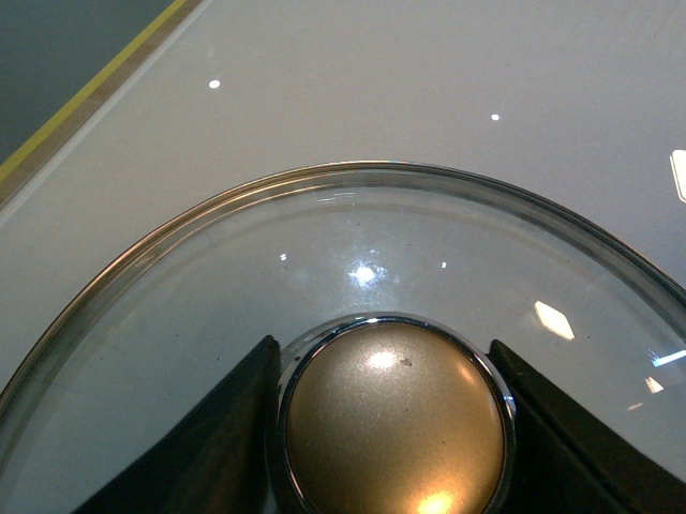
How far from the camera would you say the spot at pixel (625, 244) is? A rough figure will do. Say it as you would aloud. sixteen centimetres
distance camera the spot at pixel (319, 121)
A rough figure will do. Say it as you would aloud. twenty-three centimetres
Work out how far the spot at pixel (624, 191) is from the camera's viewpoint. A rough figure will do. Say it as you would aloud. nineteen centimetres
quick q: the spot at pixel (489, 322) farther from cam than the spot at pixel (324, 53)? no
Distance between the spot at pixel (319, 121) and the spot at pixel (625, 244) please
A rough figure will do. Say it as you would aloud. fifteen centimetres
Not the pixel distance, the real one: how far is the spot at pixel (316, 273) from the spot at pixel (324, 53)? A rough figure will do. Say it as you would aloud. seventeen centimetres
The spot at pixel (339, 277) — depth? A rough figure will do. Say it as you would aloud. seventeen centimetres
